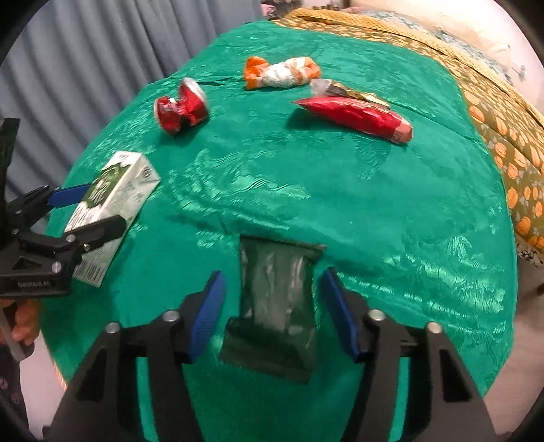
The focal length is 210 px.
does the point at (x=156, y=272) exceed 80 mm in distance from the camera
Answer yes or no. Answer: yes
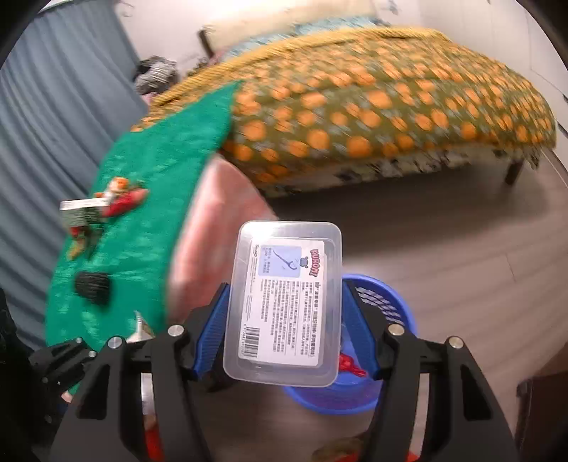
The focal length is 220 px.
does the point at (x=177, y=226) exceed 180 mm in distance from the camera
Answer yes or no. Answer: yes
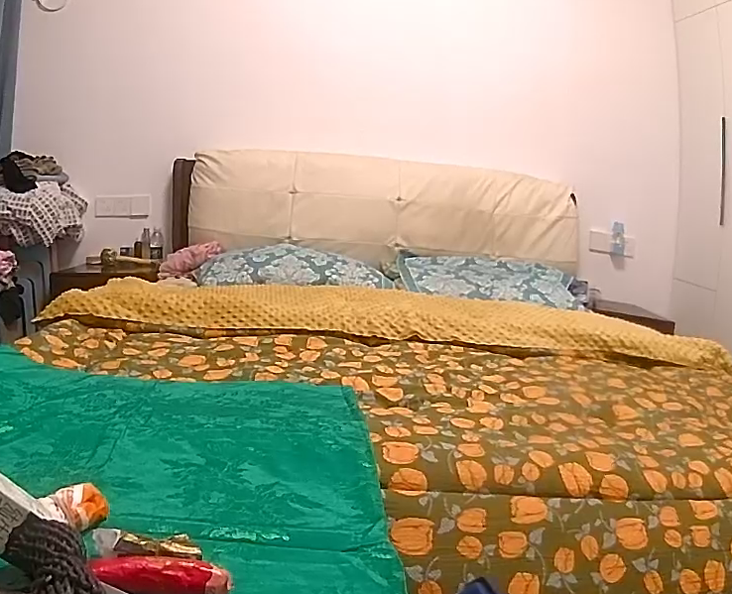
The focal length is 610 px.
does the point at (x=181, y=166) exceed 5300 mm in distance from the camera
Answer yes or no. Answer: no
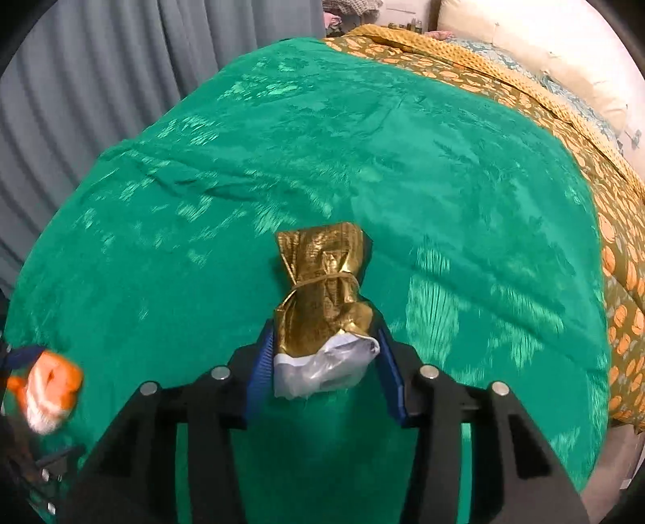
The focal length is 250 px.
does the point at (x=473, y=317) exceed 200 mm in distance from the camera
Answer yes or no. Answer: no
